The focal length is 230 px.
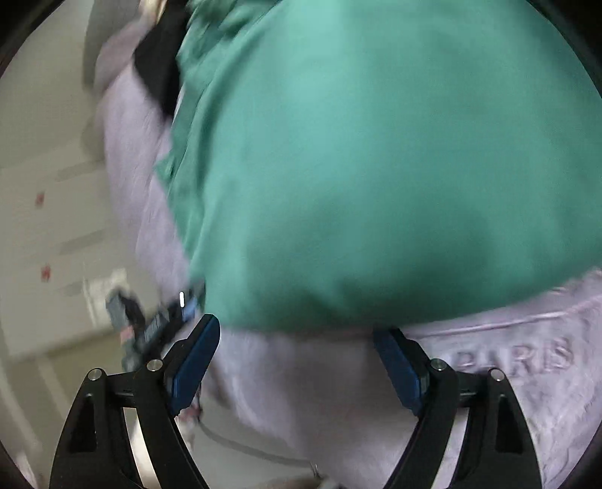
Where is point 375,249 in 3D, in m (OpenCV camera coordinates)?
(0.039, -0.003, 0.109)

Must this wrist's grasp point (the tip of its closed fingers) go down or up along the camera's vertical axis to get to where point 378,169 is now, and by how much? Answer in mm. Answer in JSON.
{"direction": "up", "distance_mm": 77}

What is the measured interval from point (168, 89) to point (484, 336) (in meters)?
0.541

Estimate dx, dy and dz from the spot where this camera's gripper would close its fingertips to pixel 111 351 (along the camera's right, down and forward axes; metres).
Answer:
(-1.621, 0.806, 1.303)

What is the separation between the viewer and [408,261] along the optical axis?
0.320 feet

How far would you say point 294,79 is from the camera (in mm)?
113

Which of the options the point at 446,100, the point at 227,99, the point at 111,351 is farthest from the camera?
the point at 111,351

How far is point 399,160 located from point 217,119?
17.8 centimetres

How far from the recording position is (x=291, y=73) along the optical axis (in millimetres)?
114

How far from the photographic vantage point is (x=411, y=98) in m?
0.075

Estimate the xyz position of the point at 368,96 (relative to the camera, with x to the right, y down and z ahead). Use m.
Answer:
(0.035, -0.076, 0.088)

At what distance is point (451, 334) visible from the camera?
3.56 inches

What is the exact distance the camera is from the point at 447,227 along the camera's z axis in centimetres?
8.0

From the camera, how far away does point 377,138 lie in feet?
0.306

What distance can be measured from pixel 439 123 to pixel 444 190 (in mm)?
29

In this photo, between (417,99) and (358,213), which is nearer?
(417,99)

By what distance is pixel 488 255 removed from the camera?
0.226 feet

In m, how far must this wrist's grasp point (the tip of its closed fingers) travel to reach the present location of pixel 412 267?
0.069

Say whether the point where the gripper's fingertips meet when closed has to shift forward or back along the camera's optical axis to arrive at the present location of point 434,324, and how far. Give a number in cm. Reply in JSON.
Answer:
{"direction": "back", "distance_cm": 3.2}

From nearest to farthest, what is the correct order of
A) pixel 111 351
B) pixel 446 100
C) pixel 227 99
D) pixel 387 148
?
pixel 446 100
pixel 387 148
pixel 227 99
pixel 111 351

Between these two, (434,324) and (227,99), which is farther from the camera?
(227,99)

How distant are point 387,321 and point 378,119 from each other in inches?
4.01

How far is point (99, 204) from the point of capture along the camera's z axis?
5.001 feet

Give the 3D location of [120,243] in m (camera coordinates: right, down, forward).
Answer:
(-1.550, -0.107, 1.624)
